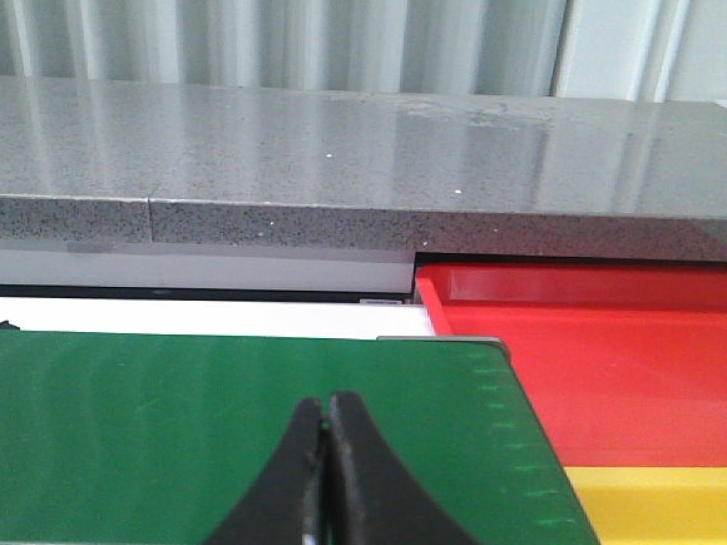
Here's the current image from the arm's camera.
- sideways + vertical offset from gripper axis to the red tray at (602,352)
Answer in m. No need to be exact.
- The sideways and vertical offset from the gripper's axis to the red tray at (602,352) is 0.21 m to the right and 0.15 m down.
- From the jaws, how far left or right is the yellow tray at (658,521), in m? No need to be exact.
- The off-center distance of the yellow tray at (658,521) from the gripper centerline is 0.17 m to the right.
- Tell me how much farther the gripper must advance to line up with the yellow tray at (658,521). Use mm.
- The forward distance from the fingertips along the approach axis to the yellow tray at (658,521) is 156 mm.
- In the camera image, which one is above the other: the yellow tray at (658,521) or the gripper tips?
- In the camera image, the gripper tips are above the yellow tray at (658,521).
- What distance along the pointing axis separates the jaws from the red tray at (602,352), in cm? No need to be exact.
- In the gripper's forward direction, the gap from the tips to the red tray at (602,352) measures 33 cm.
